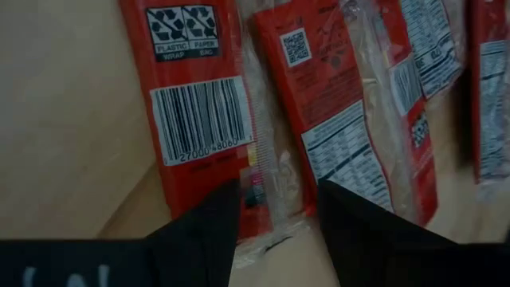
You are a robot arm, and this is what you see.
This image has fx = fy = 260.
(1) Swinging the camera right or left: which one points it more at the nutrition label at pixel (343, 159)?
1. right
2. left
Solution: 1
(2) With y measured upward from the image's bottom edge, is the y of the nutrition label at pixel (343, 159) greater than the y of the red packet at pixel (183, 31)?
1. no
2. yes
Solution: 1
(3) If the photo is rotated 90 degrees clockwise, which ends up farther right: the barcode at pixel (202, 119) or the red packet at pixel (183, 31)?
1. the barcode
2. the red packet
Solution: 2
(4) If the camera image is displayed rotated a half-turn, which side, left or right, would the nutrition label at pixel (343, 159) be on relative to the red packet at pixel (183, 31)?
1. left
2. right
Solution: 1
